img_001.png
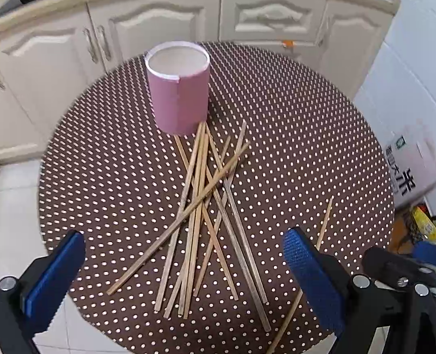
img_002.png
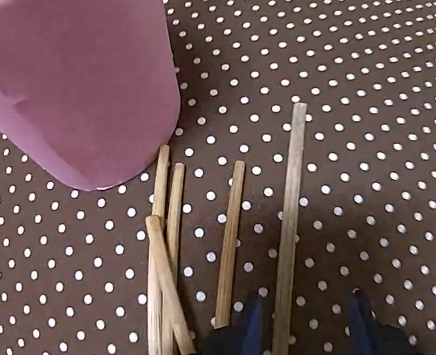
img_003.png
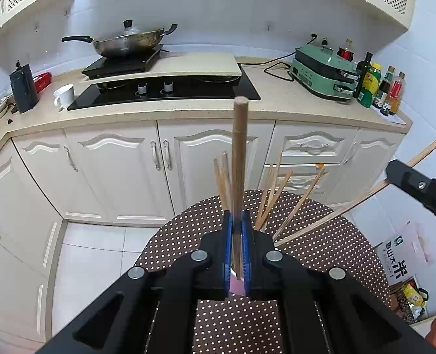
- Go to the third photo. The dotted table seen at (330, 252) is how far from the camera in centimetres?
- 37.7 cm
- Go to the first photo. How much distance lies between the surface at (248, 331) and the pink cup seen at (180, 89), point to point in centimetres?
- 28.3 cm
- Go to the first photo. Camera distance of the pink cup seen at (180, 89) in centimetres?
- 28.1 cm
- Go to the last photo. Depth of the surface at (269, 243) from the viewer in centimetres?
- 8.6 cm
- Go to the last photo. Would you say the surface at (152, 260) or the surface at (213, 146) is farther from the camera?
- The surface at (213, 146)
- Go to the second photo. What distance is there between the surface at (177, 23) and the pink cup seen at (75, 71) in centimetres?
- 11.0 cm
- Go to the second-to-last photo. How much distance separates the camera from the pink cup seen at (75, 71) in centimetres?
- 8.6 cm
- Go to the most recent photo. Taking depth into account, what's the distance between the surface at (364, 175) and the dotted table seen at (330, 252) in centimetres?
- 83.3 cm
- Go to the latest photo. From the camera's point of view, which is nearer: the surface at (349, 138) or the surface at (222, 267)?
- The surface at (222, 267)
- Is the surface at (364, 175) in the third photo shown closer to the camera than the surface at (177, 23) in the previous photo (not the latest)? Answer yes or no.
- No
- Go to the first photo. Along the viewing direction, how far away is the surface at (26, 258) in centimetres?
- 82.8 cm
